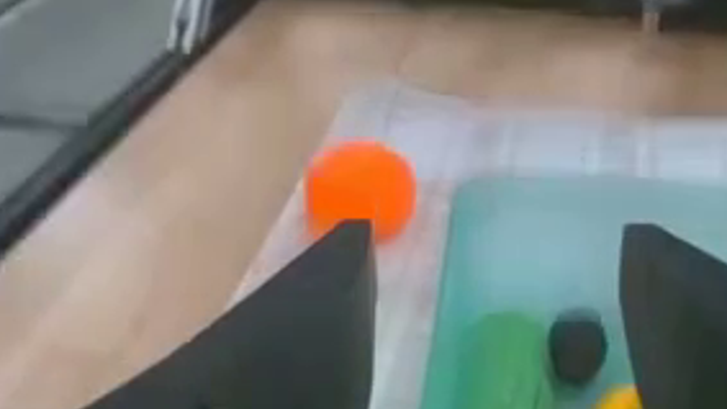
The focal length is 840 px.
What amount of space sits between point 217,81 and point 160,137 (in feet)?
0.231

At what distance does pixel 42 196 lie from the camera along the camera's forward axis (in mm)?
454

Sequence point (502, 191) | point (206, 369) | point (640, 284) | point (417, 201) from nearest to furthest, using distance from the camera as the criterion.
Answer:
point (206, 369), point (640, 284), point (502, 191), point (417, 201)

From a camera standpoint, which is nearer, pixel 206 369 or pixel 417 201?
pixel 206 369

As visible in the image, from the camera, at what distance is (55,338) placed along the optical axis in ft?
1.216

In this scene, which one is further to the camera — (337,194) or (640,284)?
(337,194)

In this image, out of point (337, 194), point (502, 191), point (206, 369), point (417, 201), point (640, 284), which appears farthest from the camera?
point (417, 201)

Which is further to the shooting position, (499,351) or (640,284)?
(499,351)

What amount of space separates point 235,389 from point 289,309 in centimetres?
1.6

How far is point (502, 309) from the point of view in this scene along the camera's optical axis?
0.333 m

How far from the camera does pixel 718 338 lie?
0.253ft

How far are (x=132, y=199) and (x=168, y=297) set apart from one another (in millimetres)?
85

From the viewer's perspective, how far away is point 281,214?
1.402ft

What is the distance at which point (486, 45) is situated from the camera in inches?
22.12

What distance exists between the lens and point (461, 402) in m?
0.291

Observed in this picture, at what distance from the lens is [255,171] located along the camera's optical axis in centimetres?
46.2

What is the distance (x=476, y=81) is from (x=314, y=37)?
0.131m

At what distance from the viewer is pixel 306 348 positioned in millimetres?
75

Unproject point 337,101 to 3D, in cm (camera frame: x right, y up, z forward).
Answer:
(-1.5, 6.4, 51.6)

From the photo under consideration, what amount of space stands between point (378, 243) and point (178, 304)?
3.69 inches

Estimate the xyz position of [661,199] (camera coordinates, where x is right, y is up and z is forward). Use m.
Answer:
(0.114, 0.002, 0.313)

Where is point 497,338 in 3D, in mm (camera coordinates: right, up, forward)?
(49, -48, 308)

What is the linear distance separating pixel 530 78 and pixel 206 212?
222 mm
